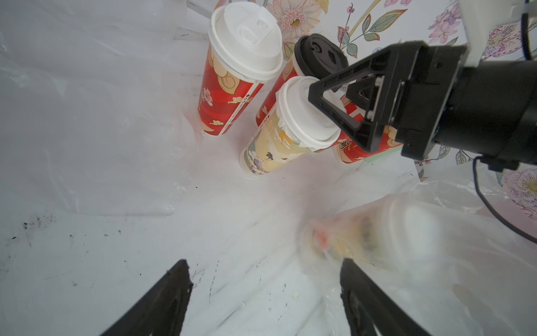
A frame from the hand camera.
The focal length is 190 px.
Question: Give the horizontal offset in the image from the fingertips to the white-lidded cup located at 297,131.
[A] left: 1.3in [B] right: 1.3in
Answer: B

Question: I want to point straight at the white-lidded cup located at 297,131. In my camera view, up or down?
[A] down [B] up
Answer: B

Question: Does the TCP fall short of the white-lidded cup located at 297,131 after 10in along its heading?
[A] Yes [B] No
Answer: B

